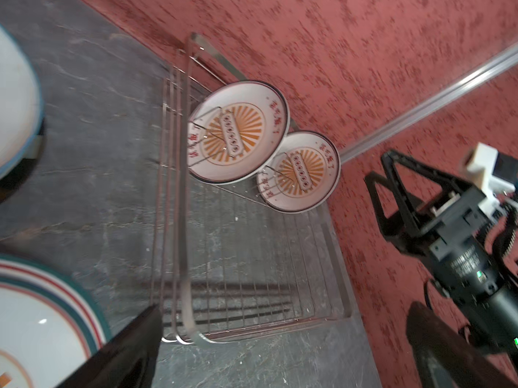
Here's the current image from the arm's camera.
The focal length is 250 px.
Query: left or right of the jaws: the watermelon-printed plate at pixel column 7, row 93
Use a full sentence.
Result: The lateral correction needed for the watermelon-printed plate at pixel column 7, row 93 is to the left.
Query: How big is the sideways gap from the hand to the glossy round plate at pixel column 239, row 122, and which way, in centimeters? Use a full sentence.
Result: The side offset from the fingertips to the glossy round plate at pixel column 239, row 122 works out to 7.0 cm to the left.
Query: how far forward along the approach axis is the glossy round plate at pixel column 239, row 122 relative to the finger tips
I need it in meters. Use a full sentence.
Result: The fingertips would draw level with the glossy round plate at pixel column 239, row 122 after a forward move of 0.322 m.
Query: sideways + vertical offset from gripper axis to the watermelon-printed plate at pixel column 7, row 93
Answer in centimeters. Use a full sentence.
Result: The gripper should go 24.5 cm to the left and 5.1 cm up.
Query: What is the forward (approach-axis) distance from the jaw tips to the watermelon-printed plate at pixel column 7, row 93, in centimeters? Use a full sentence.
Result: The gripper's remaining advance to be level with the watermelon-printed plate at pixel column 7, row 93 is 16.3 cm.
